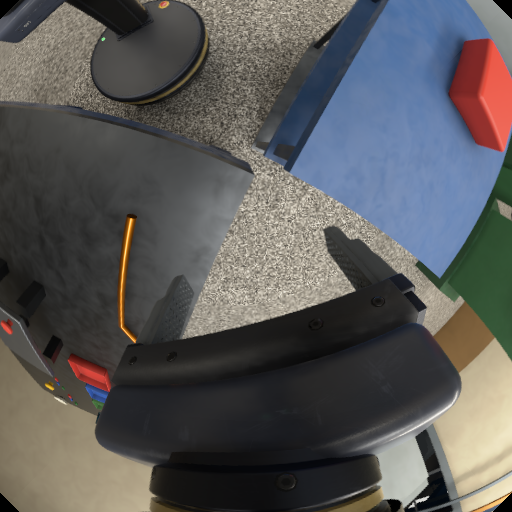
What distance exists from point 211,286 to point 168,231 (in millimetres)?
1208

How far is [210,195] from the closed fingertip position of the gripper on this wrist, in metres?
0.21

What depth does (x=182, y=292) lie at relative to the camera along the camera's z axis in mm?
147

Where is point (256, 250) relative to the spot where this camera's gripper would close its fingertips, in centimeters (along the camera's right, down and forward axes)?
(0.5, -4.2, 122.9)

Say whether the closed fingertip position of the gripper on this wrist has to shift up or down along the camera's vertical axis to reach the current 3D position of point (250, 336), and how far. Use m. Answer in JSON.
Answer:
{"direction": "down", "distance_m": 0.020}

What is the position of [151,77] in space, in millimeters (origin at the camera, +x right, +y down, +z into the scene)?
(-446, -763, 587)

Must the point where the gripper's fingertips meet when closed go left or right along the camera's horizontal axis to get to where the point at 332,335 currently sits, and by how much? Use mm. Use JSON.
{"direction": "right", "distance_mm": 22}

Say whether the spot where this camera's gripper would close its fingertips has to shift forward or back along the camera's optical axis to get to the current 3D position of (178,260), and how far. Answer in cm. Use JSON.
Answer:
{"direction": "forward", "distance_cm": 22.6}

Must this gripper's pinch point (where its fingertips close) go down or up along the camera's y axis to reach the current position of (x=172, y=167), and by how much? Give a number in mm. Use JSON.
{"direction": "up", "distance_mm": 144}

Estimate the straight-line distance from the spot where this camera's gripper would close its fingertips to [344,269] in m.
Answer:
0.07

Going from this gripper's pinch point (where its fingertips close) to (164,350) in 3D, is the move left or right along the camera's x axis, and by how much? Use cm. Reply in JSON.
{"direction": "left", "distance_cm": 3.3}

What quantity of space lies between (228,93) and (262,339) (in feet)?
3.93

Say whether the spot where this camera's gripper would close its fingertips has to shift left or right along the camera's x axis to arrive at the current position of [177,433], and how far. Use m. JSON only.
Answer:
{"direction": "left", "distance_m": 0.019}

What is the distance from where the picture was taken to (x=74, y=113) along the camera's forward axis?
0.747ft

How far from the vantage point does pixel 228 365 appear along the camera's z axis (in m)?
0.06

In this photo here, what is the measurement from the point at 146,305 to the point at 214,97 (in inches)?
41.02

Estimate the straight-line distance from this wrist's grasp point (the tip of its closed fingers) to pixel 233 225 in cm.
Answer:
114.6

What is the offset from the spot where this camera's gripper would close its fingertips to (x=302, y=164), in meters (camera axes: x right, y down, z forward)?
(0.062, -0.125, 0.097)

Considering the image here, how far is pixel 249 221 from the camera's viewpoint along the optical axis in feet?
4.17

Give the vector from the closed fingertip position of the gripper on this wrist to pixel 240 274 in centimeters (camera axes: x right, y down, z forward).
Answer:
(-10.8, 12.5, 132.2)
